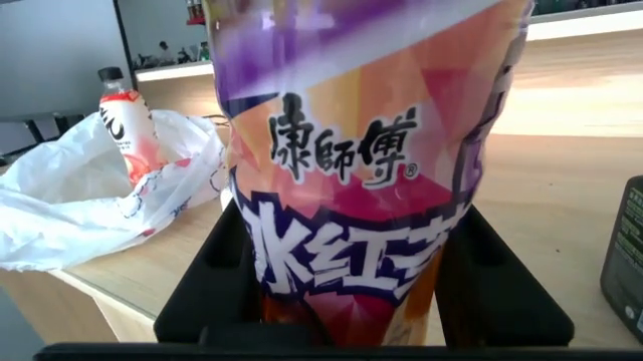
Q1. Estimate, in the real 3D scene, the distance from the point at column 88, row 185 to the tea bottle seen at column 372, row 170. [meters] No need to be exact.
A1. They're about 0.60 meters apart.

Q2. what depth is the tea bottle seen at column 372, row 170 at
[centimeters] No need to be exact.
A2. 6 centimeters from the camera.

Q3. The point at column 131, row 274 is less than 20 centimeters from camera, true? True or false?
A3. false

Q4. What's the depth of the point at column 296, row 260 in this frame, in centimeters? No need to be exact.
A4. Somewhere near 7 centimeters.

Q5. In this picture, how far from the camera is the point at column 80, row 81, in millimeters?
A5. I'd estimate 844 millimeters.

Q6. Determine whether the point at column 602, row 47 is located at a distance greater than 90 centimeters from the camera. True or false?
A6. false

